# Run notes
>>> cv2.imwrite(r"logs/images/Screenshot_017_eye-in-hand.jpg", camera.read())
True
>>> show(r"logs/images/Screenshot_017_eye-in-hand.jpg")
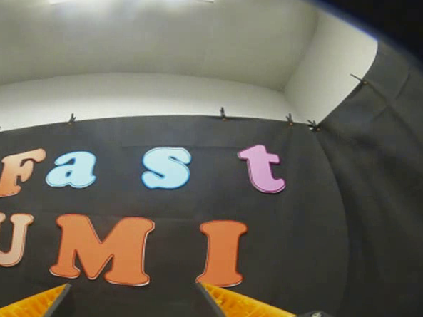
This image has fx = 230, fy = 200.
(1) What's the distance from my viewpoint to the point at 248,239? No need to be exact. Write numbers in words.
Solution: Sixty-seven centimetres.
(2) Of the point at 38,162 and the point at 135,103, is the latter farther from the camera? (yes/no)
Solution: Yes.
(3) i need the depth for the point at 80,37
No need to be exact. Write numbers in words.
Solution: One hundred twenty-one centimetres.
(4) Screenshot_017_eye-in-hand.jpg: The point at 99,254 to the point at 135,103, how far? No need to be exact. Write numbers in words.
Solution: One hundred fifteen centimetres.
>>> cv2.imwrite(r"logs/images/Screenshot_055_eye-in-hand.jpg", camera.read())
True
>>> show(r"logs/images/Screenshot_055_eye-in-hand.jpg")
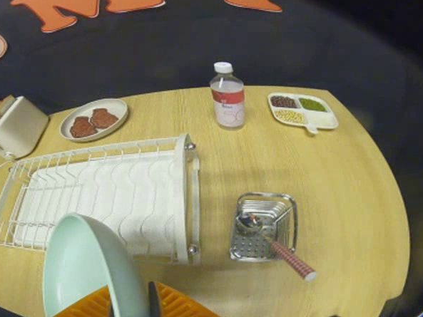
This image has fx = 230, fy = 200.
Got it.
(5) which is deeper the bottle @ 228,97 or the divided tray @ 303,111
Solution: The divided tray.
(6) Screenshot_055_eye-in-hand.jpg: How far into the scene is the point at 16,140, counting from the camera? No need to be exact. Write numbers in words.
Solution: Forty-six centimetres.
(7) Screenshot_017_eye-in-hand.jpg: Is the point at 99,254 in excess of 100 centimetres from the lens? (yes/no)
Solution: No.
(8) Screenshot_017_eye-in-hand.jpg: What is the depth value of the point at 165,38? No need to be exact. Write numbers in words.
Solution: One hundred forty-two centimetres.
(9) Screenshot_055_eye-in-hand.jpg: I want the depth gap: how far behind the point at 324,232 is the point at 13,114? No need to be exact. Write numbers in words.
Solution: Ten centimetres.
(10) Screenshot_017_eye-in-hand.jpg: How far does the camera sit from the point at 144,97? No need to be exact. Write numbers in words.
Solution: One hundred forty-eight centimetres.
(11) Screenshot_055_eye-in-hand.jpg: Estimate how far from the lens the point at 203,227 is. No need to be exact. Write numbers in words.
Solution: Thirty-seven centimetres.
